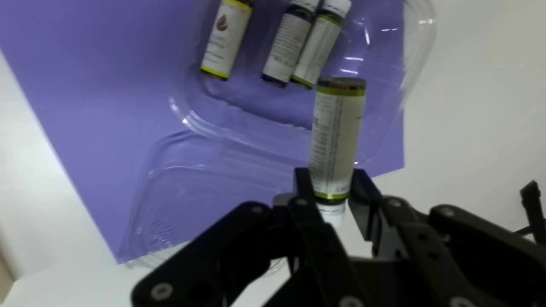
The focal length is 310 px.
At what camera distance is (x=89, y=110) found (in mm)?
251

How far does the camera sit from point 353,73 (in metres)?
0.309

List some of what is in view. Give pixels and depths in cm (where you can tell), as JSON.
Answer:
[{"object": "clear box", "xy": [190, 121]}, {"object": "purple sheet", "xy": [85, 94], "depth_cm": 24.6}, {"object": "small bottle", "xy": [337, 136], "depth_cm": 15.0}]

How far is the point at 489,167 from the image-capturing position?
42.4cm

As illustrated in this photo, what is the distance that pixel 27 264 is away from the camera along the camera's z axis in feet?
0.925

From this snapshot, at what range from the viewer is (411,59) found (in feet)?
1.061

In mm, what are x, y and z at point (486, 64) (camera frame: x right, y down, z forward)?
(241, -103, 356)

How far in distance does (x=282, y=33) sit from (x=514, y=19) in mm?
276

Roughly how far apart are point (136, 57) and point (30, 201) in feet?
0.496

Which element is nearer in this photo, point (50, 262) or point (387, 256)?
point (387, 256)

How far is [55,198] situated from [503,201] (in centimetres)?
56.0

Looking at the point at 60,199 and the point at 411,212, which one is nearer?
the point at 411,212

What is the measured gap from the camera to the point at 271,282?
384 mm

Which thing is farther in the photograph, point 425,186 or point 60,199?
point 425,186

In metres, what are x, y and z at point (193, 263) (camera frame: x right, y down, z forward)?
(-0.024, 0.032, 0.091)

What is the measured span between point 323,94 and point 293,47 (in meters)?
0.126

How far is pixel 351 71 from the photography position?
1.011 feet

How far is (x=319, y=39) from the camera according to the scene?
0.866 ft
